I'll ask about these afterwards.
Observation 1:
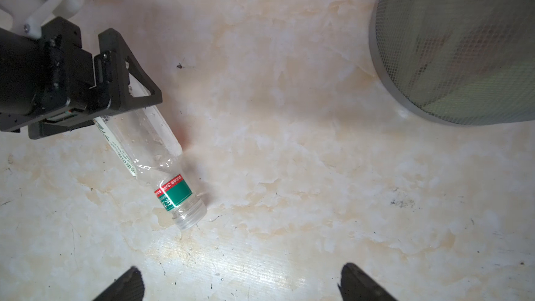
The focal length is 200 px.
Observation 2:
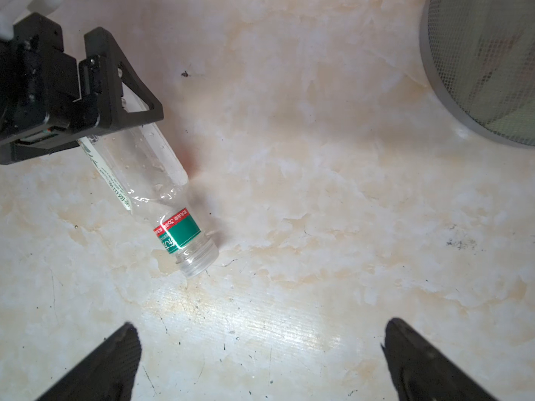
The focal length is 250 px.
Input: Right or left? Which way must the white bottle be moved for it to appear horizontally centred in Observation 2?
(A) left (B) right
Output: B
